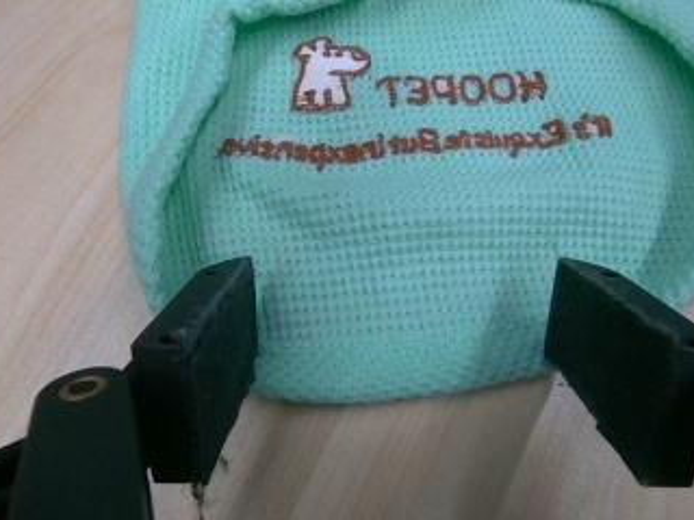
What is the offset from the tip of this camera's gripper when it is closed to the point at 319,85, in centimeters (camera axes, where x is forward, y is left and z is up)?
(0.1, 2.0, 5.0)

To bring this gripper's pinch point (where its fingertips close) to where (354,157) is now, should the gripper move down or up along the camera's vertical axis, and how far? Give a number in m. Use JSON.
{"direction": "up", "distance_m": 0.031}

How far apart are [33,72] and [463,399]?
14.3 centimetres

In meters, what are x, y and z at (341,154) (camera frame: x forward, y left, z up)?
(0.106, 0.001, 0.024)

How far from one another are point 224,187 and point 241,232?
0.01m

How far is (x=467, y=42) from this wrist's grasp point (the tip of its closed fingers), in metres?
0.07

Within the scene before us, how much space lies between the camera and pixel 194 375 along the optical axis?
6.5 centimetres

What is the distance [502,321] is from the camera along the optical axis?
0.10 meters

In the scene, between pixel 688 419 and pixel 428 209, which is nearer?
pixel 688 419

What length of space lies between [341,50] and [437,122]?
3.1cm

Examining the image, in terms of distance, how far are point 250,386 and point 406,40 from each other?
91mm

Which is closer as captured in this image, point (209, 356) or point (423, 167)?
point (209, 356)

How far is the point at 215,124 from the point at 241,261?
3.9 centimetres

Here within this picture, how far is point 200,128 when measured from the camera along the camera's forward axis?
0.11 m

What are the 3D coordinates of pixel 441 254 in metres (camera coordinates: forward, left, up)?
(0.098, -0.020, 0.001)

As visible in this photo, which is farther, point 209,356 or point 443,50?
point 443,50

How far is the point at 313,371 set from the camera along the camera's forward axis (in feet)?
0.31

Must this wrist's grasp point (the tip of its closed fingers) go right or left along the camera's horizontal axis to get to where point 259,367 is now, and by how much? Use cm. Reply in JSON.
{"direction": "left", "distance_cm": 3.1}

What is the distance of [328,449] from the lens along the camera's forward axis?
0.10m

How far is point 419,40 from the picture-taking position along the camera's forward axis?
0.388ft

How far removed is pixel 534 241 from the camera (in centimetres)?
9.9

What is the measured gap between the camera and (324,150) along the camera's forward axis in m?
0.11

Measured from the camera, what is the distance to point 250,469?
104 mm

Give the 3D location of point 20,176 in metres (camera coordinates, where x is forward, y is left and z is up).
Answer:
(0.124, 0.085, 0.022)
